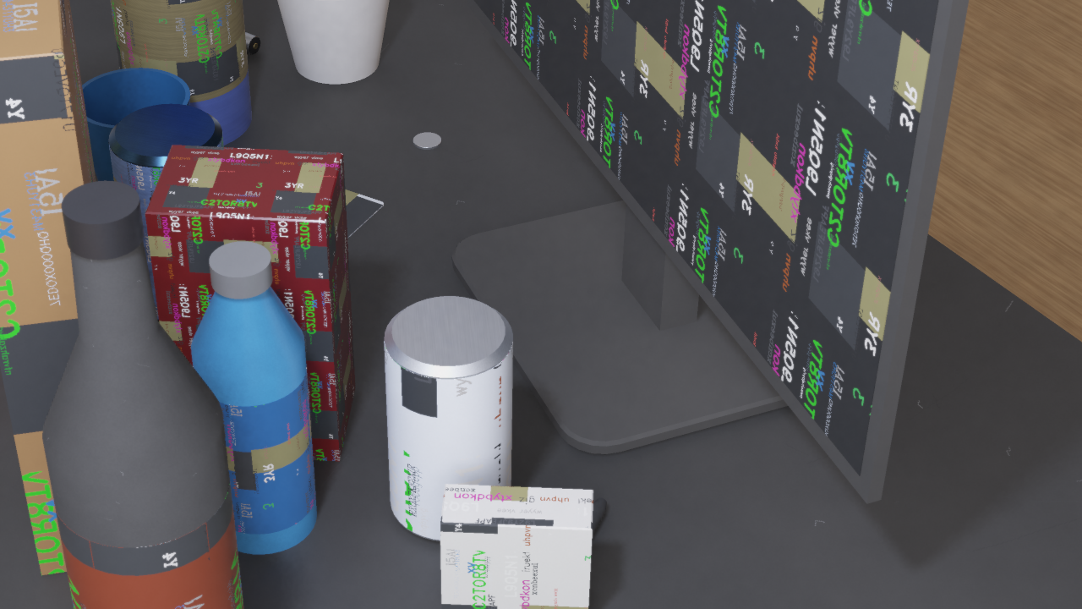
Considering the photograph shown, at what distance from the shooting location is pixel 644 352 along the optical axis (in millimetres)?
1140

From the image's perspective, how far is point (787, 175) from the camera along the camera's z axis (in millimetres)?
932

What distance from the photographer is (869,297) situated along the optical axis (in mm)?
883

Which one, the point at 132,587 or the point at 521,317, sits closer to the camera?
the point at 132,587

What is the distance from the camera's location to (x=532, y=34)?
3.991 ft

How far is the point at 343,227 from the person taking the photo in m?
1.038

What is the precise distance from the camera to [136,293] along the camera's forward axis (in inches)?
29.88

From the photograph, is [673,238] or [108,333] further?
[673,238]

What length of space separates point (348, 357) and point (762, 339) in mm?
242

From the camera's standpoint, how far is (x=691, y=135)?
1.026m

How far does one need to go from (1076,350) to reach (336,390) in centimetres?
45.7

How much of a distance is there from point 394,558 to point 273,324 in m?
0.154

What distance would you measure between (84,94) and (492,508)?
47.0 centimetres

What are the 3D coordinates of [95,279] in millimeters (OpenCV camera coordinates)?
(-175, -10, 749)

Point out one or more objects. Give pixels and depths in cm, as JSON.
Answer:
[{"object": "bottle", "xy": [259, 399], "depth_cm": 94.9}, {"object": "coin", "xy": [427, 140], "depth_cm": 133.5}]

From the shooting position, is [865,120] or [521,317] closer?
[865,120]

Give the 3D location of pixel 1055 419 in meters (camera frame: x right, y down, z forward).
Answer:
(0.301, 0.067, 1.114)

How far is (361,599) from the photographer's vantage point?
98.9 centimetres
